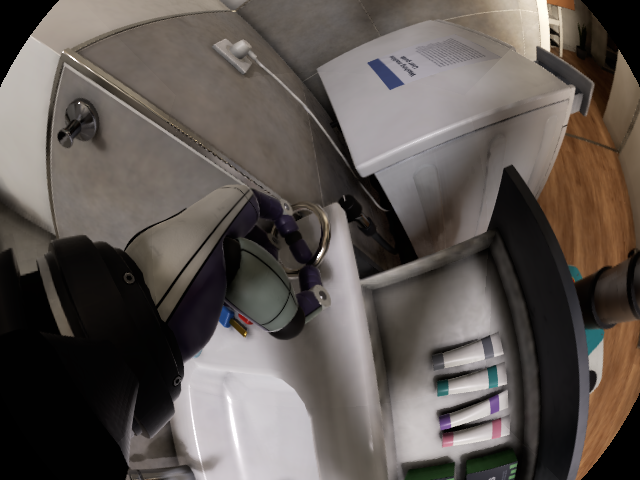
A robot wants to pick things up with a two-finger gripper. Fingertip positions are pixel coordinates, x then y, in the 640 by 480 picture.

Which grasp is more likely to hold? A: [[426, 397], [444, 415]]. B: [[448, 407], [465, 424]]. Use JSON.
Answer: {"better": "B", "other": "finger_hits_object"}

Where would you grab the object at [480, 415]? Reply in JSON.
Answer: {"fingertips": [[473, 398], [477, 422]]}

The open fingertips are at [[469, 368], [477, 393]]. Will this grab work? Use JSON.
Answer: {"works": true}

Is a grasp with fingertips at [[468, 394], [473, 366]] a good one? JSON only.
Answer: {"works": true}

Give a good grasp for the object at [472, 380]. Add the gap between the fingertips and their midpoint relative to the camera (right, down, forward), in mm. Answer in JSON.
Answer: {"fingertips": [[472, 394], [475, 365]], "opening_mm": 58, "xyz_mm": [283, 257, 260]}

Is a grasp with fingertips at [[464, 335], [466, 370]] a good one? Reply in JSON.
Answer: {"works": true}

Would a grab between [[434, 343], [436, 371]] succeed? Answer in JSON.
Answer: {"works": false, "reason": "off_balance"}

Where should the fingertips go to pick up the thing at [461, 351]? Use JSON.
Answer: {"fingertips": [[468, 337], [469, 367]]}

